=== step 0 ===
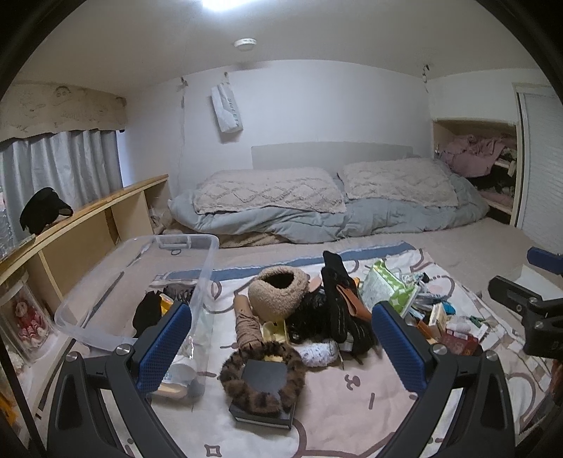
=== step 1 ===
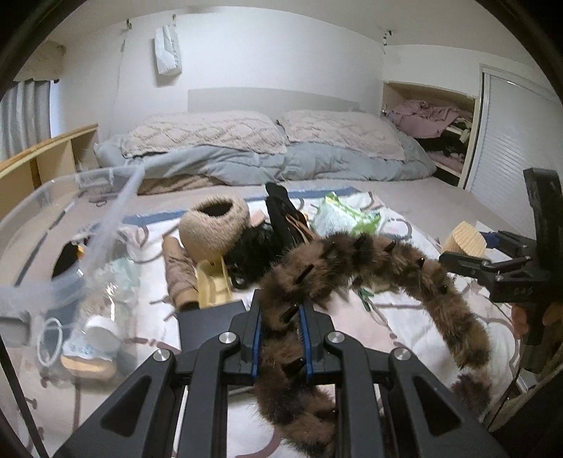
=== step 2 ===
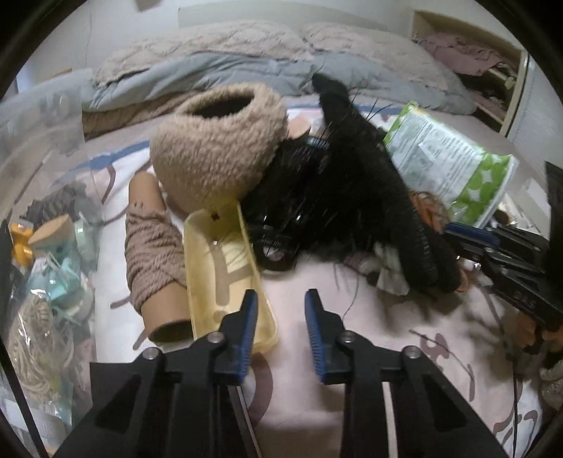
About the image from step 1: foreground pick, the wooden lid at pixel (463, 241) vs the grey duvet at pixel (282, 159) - The wooden lid
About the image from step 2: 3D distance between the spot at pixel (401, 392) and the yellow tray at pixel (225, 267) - 6.2 inches
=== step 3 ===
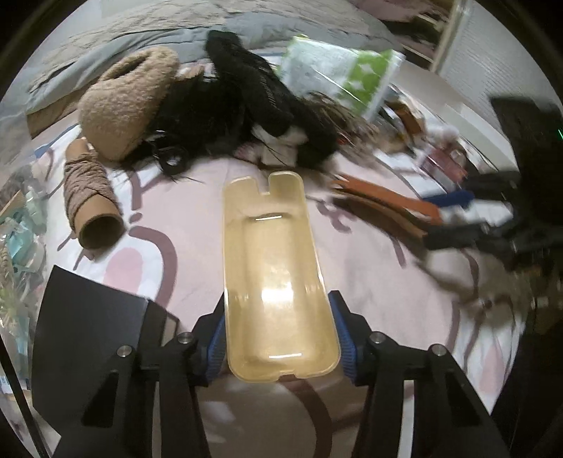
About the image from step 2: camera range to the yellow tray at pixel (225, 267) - 7.1 inches
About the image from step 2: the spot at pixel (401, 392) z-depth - 2.2 inches
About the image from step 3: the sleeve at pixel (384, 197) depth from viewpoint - 6.0 inches
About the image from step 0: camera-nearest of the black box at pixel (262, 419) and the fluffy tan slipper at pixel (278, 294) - The black box
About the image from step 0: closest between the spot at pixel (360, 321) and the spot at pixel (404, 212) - The spot at pixel (360, 321)
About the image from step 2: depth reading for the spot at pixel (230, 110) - 7.0 inches
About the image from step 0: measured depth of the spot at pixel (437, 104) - 40.4 inches
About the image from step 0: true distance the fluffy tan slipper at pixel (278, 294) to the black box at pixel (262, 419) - 10.2 inches
